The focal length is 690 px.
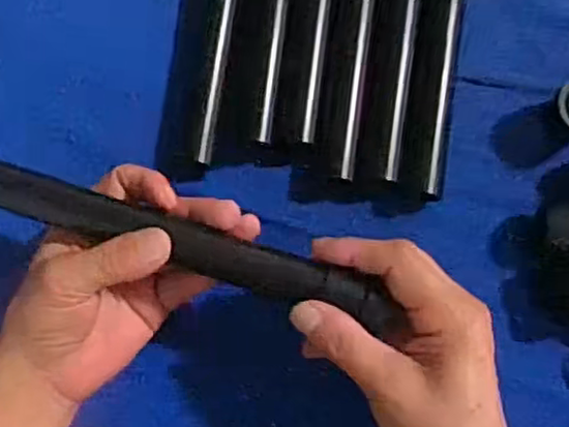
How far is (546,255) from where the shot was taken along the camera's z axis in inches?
16.49

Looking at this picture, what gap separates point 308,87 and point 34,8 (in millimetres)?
178

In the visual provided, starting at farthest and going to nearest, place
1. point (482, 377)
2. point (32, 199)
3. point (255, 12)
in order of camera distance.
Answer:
point (255, 12)
point (32, 199)
point (482, 377)

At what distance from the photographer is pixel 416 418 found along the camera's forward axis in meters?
0.325

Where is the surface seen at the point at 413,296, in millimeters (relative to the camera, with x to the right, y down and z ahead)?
(61, 41, 332)

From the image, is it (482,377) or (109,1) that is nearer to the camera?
(482,377)

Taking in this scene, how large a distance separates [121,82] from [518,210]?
253mm

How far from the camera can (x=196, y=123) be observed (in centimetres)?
42.6

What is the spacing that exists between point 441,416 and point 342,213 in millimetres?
154

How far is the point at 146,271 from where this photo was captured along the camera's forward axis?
33.9cm

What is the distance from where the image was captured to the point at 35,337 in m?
0.345

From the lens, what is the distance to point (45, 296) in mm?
339

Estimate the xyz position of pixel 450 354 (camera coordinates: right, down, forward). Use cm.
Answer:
(7.7, 6.7, 32.3)

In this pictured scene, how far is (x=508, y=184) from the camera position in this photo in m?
0.435

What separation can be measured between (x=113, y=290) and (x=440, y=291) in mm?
180

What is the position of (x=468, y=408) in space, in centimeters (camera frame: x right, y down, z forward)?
(8.7, 9.3, 32.3)

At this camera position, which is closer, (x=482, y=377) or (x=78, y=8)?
(x=482, y=377)

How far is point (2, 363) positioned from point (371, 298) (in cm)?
19.6

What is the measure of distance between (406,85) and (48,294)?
235 millimetres

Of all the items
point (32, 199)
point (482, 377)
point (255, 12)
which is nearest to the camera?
point (482, 377)

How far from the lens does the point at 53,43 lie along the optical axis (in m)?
0.439

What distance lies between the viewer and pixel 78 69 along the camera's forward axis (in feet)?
1.441

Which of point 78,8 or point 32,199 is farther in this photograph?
point 78,8
